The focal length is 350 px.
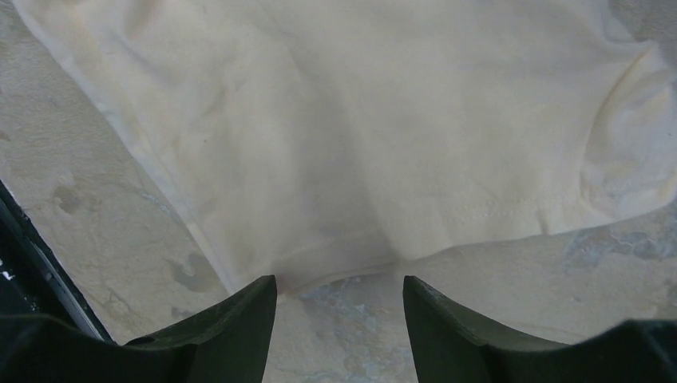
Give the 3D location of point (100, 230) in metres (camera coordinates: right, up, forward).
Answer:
(-0.115, -0.016, 0.162)

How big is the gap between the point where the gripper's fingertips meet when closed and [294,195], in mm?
42

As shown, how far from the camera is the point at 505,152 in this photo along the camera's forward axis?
146mm

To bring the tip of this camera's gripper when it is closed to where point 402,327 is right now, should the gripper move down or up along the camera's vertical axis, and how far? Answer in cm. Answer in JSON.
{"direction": "down", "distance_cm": 3.2}

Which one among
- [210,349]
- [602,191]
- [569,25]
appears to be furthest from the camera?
[602,191]

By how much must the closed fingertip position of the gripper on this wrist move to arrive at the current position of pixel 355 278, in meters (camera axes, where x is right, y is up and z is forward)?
(0.008, -0.004, 0.023)

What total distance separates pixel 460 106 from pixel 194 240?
0.436ft

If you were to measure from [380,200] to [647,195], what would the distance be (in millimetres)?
118

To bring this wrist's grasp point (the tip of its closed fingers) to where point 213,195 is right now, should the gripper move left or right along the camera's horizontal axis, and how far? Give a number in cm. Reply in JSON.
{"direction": "left", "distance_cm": 5.6}

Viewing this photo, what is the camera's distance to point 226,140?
0.479 feet

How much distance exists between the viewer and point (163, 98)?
14.0 cm

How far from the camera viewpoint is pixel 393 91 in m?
0.139

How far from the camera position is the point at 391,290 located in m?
0.171

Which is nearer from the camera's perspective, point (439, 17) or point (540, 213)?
point (439, 17)

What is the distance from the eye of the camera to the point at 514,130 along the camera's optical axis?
14.2cm

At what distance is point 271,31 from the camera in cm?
13.1

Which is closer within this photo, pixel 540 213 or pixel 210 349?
pixel 210 349

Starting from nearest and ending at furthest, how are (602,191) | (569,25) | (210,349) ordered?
(210,349) → (569,25) → (602,191)

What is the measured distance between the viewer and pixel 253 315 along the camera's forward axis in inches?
4.11

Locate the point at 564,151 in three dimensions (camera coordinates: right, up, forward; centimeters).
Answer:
(9.3, 1.9, 14.5)

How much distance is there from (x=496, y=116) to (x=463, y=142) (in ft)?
0.054

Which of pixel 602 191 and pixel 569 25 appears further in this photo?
pixel 602 191

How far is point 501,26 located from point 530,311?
135 millimetres

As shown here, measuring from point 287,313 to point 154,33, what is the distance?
138mm

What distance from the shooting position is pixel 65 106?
14.2 centimetres

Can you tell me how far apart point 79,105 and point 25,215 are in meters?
0.064

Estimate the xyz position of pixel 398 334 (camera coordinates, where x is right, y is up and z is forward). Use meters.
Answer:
(0.028, -0.073, 0.181)
